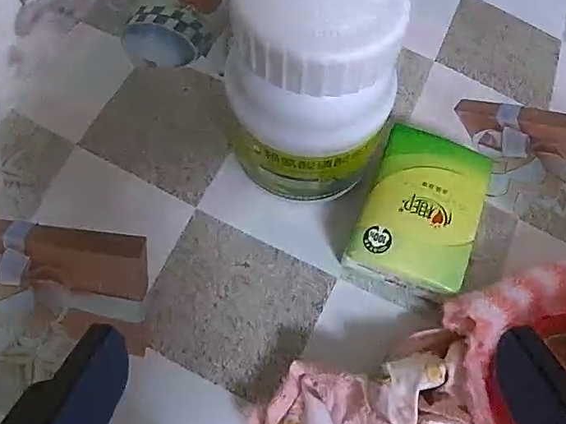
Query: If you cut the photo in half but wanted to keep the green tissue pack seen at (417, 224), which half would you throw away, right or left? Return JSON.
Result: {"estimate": "left"}
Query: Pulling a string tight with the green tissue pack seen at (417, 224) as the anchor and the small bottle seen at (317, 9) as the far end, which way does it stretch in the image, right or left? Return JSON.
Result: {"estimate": "left"}
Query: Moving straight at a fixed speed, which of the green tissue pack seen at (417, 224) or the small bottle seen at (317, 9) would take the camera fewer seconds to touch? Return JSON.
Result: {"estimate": "the small bottle"}
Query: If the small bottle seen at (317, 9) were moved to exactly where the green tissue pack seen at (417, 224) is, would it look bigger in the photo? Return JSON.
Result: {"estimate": "no"}
